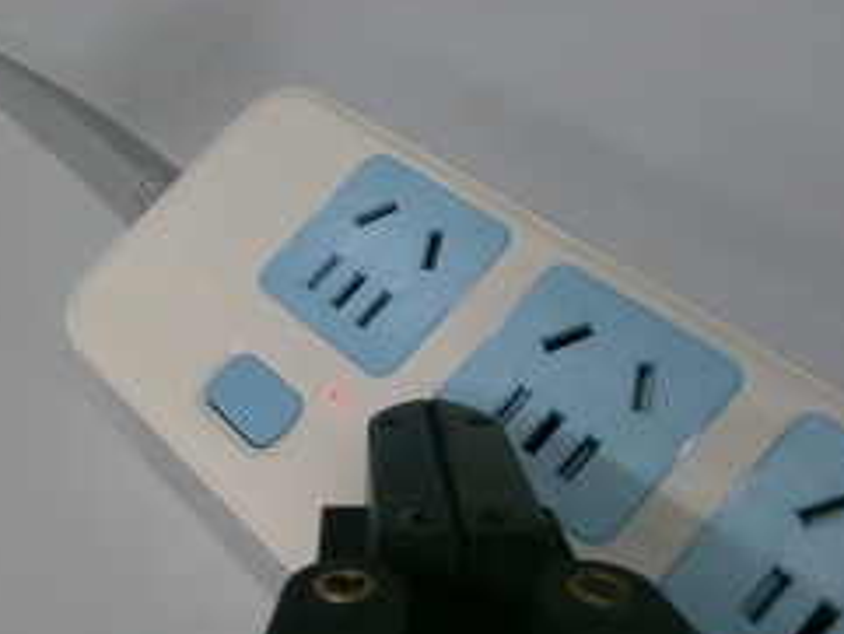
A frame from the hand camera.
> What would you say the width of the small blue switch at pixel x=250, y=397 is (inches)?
0.4in
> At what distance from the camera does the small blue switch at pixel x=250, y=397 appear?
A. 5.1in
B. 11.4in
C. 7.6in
A. 5.1in
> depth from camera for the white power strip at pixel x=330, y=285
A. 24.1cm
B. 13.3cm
B. 13.3cm
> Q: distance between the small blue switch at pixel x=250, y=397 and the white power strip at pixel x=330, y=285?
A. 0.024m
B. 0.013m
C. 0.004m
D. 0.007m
A. 0.024m
